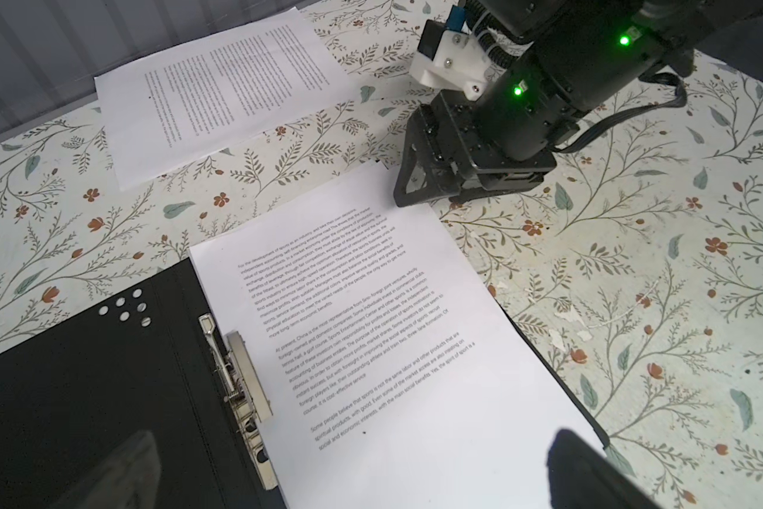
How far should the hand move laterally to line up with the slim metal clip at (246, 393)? left by 7.7 centimetres
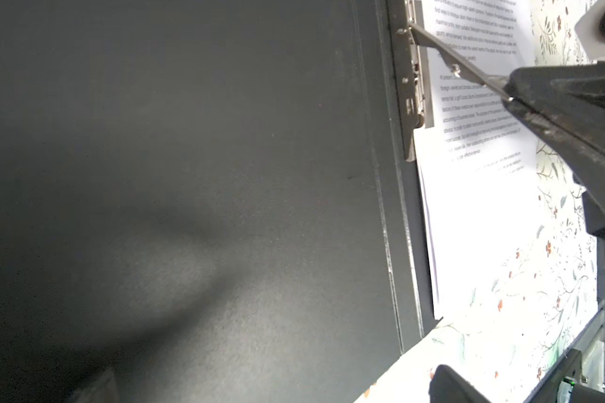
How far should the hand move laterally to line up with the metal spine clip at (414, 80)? right by 8.3 centimetres
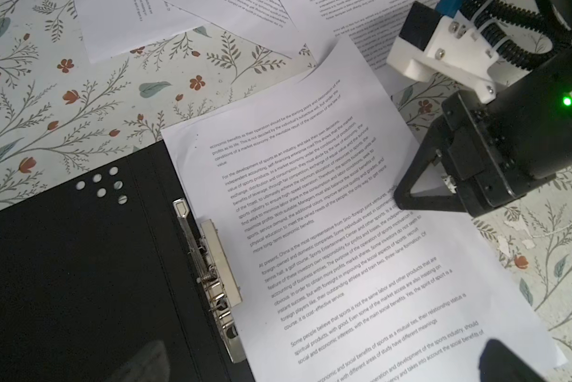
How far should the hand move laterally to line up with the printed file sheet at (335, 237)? right by 1.5 centimetres
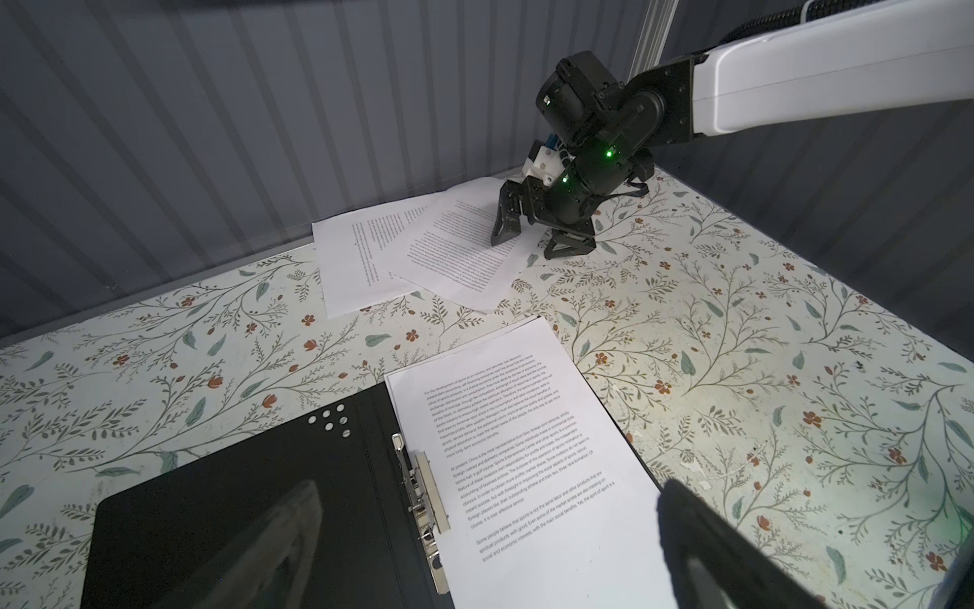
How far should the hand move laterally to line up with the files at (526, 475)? right by 4.2 centimetres
